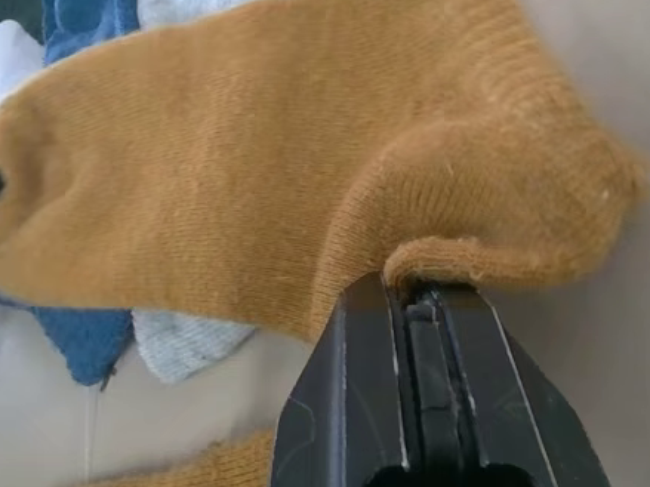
point <521, 207> depth value - 0.086 m
measured depth of point <458, 65> - 0.106 m
point <102, 471> depth from viewpoint - 0.162 m
distance from camera to point <601, 381> - 0.087 m
real distance point <601, 381> to point <175, 250> - 0.085 m
nearer item, point <225, 49> vs point <49, 138> - point <225, 49>
point <175, 250> distance from viewpoint - 0.124 m
